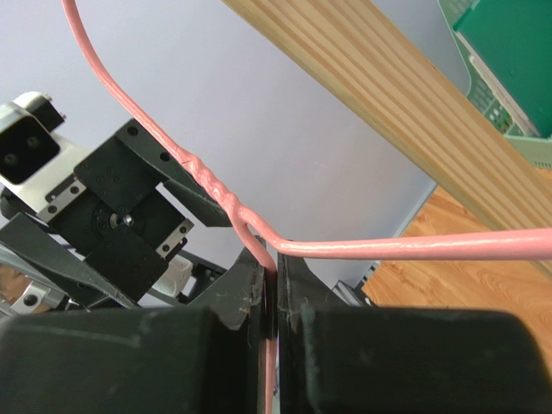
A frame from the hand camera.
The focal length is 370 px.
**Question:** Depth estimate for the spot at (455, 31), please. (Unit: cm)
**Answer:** 46.2 cm

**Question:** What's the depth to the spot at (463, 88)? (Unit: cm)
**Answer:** 83.6 cm

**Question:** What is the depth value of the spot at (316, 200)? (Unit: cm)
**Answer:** 83.8 cm

